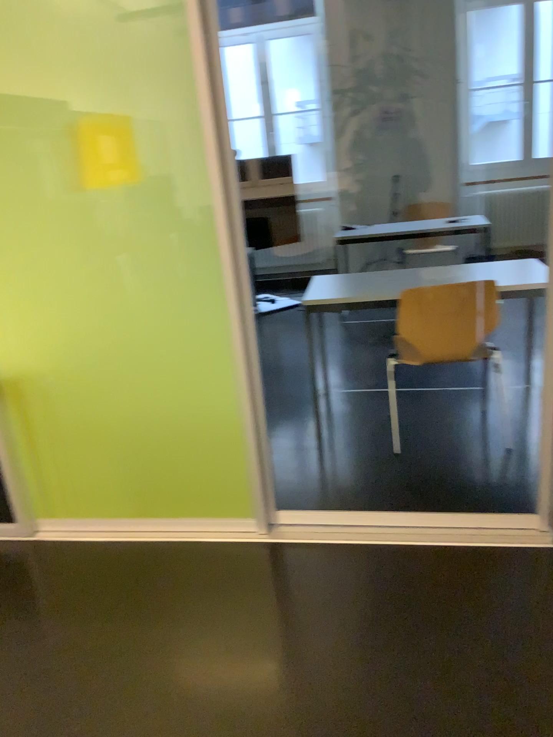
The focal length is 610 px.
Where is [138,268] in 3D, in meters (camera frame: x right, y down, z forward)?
(-0.48, -0.33, 2.16)

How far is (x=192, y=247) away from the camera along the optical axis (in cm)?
211

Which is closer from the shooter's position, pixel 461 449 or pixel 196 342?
pixel 196 342

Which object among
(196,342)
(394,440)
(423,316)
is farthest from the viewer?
(394,440)

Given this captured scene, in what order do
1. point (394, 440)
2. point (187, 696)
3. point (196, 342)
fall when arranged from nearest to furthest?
point (187, 696)
point (196, 342)
point (394, 440)

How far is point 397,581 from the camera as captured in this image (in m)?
2.08

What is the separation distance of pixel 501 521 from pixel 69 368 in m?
1.72

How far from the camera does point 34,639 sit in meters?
2.01

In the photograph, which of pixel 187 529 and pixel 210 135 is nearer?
pixel 210 135

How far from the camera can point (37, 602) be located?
2184 millimetres

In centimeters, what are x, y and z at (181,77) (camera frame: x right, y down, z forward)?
(-29, -88, 190)

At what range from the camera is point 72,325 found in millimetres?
2271

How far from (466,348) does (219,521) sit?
1.35 meters

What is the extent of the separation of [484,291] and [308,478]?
1170 mm

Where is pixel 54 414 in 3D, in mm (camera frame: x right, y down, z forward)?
(-868, 213, 2416)

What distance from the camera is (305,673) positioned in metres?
1.74

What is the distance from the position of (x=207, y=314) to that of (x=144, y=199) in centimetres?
44

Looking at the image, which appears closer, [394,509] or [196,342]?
[196,342]

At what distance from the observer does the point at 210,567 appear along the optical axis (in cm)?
226

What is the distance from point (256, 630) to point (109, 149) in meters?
1.63

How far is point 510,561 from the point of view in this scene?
213 cm

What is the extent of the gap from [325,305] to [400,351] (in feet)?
1.53

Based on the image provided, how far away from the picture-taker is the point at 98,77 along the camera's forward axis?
1.96 meters
